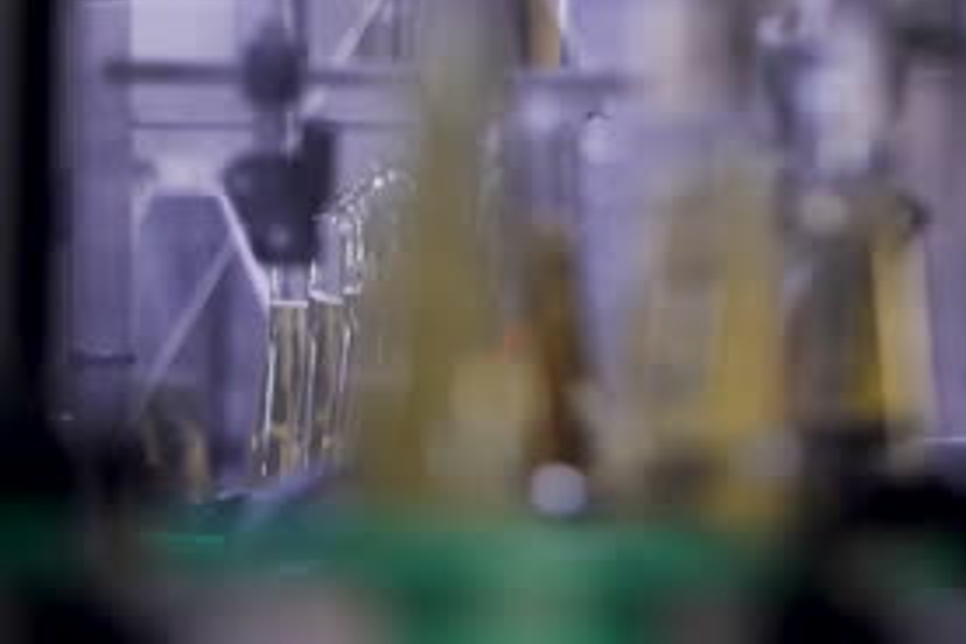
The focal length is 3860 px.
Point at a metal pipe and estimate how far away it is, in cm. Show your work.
Position in the image: (334, 75)
Opposite edges: (103, 68), (621, 82)
Size in the image = sqrt((621 - 103)^2 + (82 - 68)^2) = 518 px
Real size: about 58.4 cm
Depth = focal length * real size / size in the image = 3860 * 58.4 / 518 = 435.2 cm
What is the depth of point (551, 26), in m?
4.29
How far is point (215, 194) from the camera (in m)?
4.48
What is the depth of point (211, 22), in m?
4.51
